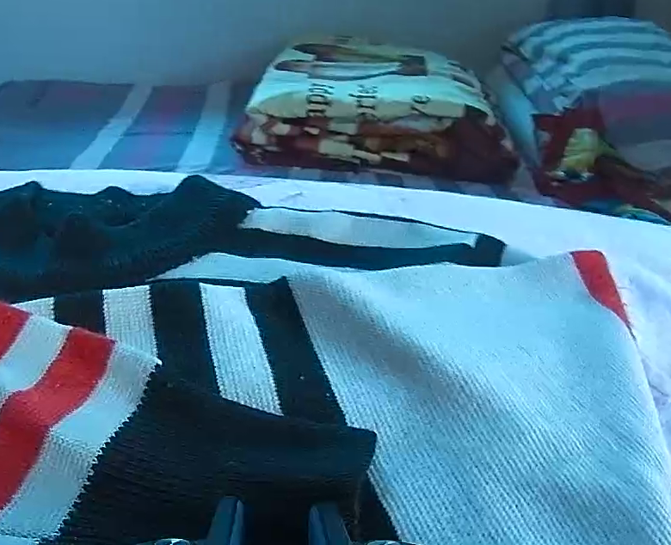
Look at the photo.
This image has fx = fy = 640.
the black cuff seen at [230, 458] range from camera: 17 cm
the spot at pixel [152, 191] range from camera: 34 cm
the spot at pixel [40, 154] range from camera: 116 cm
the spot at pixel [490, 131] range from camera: 111 cm
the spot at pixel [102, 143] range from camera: 122 cm
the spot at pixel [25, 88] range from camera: 154 cm
